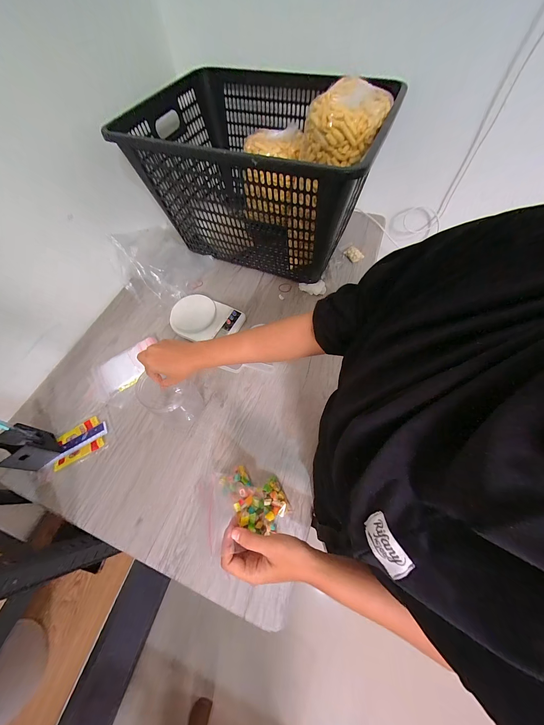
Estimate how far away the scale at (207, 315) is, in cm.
61.0
